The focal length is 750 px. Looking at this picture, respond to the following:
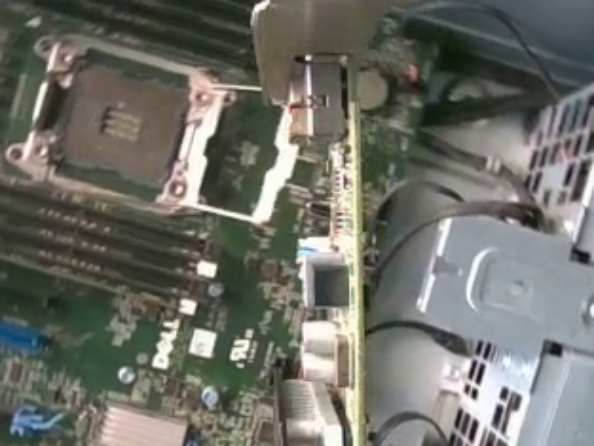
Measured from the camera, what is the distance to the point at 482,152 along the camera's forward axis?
0.405 metres

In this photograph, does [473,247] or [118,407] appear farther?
[118,407]

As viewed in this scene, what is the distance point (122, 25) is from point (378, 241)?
16.8cm

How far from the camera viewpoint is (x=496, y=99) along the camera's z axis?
39.9cm

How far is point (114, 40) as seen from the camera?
0.379 metres

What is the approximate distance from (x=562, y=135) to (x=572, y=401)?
12.9 centimetres

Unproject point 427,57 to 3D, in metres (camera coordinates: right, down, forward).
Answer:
(0.066, -0.083, 0.387)

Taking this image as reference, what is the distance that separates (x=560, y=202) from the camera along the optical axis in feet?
1.104

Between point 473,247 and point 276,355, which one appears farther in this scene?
point 276,355

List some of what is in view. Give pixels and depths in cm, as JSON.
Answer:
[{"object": "green motherboard", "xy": [59, 259], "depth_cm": 37.1}, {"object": "gpu", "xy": [336, 393], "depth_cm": 15.2}, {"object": "bare processor socket", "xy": [124, 114], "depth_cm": 37.7}]

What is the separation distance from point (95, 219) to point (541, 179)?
0.222 m

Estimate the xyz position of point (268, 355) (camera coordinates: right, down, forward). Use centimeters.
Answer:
(-1.4, 6.8, 37.8)

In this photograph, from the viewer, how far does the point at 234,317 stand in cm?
37.7

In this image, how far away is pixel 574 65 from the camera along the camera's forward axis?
38.2 cm

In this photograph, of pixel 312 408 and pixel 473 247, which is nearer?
pixel 312 408

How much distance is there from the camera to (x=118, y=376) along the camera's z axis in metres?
0.373

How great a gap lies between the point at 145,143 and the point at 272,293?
0.098 meters

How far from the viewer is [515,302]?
0.995ft
